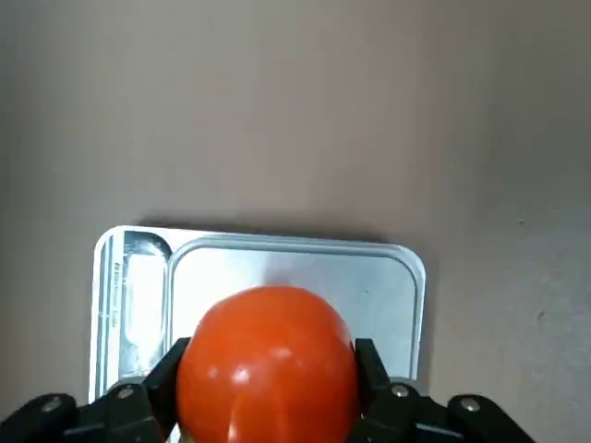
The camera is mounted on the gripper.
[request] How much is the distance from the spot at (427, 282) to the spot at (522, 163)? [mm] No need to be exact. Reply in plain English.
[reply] The 3D distance between the spot at (427, 282) and the spot at (522, 163) comes to 99 mm.
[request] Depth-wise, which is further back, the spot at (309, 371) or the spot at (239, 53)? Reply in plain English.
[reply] Of the spot at (309, 371) and the spot at (239, 53), the one farther from the camera is the spot at (239, 53).
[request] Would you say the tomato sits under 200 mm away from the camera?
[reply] Yes.
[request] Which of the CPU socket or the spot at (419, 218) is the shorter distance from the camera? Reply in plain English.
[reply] This image doesn't seem to have a CPU socket in it.
